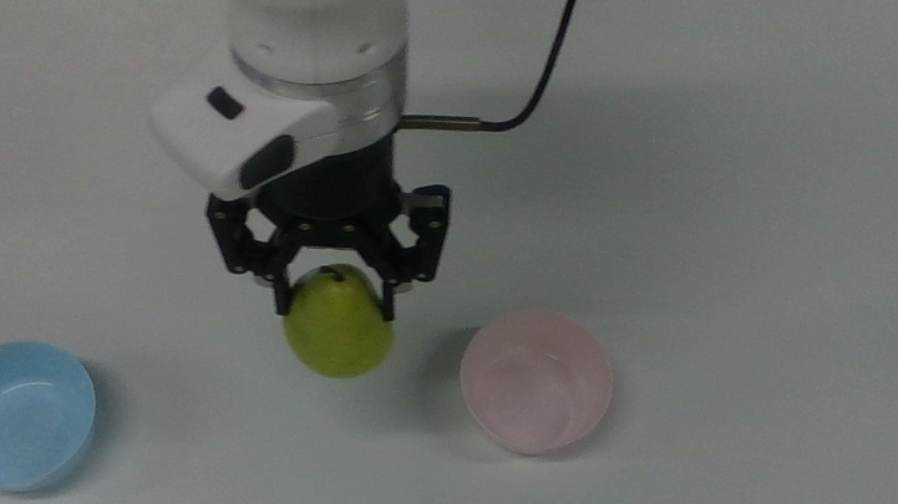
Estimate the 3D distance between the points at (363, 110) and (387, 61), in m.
0.027
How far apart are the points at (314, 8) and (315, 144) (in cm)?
7.5
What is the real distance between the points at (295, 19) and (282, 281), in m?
0.231
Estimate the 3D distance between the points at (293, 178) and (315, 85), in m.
0.073
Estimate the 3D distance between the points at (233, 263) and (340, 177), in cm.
12.5
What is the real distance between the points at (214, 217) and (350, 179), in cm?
10.2
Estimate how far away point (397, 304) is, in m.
0.709
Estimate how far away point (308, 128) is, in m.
0.532
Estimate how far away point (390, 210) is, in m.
0.634
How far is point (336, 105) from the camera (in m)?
0.531
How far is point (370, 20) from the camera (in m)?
0.508
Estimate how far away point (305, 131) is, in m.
0.532
